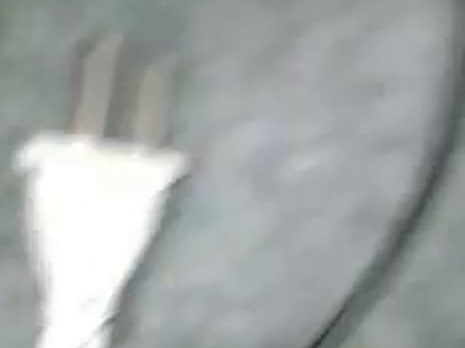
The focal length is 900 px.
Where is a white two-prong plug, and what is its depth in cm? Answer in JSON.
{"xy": [95, 185], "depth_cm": 15.1}
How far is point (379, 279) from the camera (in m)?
0.163
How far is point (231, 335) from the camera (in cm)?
16.2
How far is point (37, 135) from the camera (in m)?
0.148
